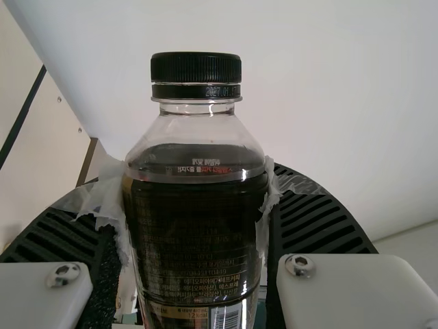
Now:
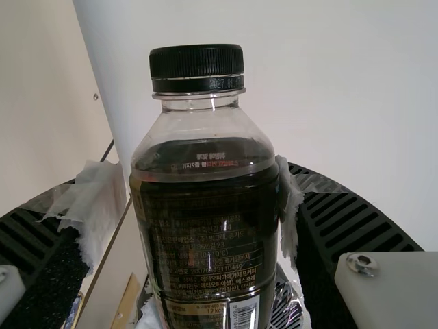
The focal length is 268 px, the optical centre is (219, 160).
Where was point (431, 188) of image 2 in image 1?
[416, 77]
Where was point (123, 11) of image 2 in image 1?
out of view
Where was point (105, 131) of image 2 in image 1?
[25, 54]
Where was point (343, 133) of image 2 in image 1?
[312, 15]
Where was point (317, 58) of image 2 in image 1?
out of view
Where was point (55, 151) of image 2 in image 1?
out of view
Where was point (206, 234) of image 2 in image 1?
moved
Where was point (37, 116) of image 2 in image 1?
out of view
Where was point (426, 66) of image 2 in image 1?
out of view
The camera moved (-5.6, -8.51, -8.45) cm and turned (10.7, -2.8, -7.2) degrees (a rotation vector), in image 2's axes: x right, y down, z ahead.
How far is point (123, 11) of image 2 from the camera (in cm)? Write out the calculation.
In image 1: out of view, so can't triangulate
Depth ≈ 50.8 cm
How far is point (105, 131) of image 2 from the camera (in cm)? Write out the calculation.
In image 1: (25, 54)
Lens distortion: small
With the camera's turn undone = (25, 54) rotated by (-10.7, 2.8, 7.2) degrees = (65, 91)
Parallax in x = 65 - 105 = -40 px
Pixels from centre = 65 - 219 = -154 px
Depth = (focal length · move right - pixels from centre · move ahead) / parallax = (268 · (-5.6) - (-154) · (-8.45)) / (-40) = (-1500.8 - 1301.3) / (-40) = -2802.1 / (-40) = 70.1 cm
